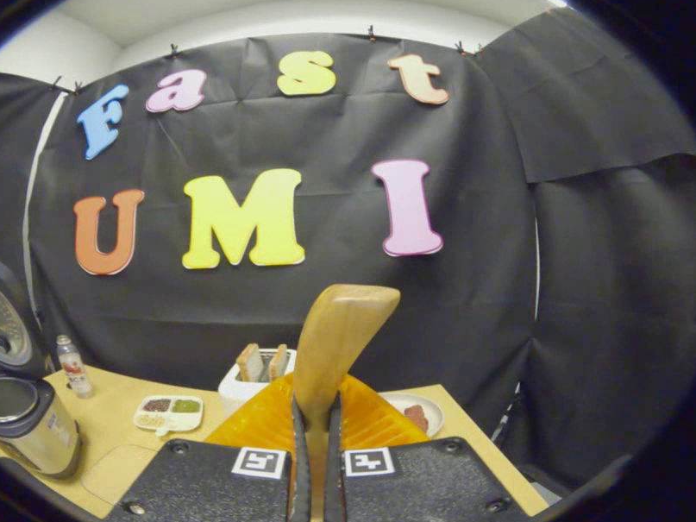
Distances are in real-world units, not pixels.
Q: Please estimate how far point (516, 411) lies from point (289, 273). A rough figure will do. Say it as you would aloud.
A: one thousand twenty-eight millimetres
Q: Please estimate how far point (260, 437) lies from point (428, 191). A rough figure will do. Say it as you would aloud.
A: seven hundred sixty-eight millimetres
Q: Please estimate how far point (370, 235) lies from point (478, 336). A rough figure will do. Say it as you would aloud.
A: four hundred seventy-three millimetres
